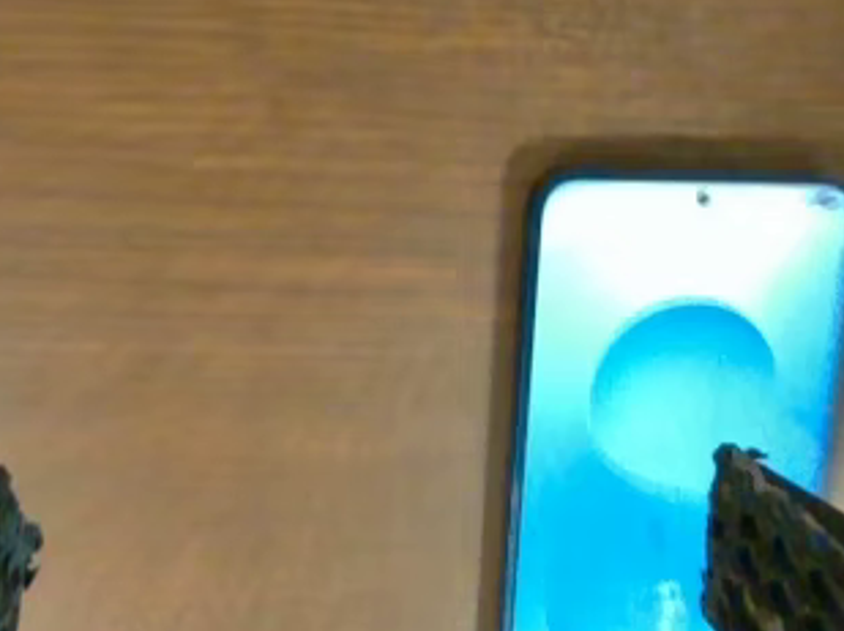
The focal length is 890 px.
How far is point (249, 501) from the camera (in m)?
0.194
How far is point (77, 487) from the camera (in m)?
0.189
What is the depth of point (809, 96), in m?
0.191
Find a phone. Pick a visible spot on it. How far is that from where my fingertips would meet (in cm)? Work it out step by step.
Where the fingertips would meet: pixel (361, 511), depth ≈ 9.5 cm
Phone: pixel (686, 282), depth ≈ 18.6 cm
Forward = object depth − fingertip depth = 18.6 − 9.5 = 9.1 cm
Right of the fingertips ≈ 6.7 cm
Down from the fingertips ≈ -1.6 cm
Total distance = √(forward² + right² + down²) = √(9.1² + 6.7² + (-1.6)²) = 11.4 cm
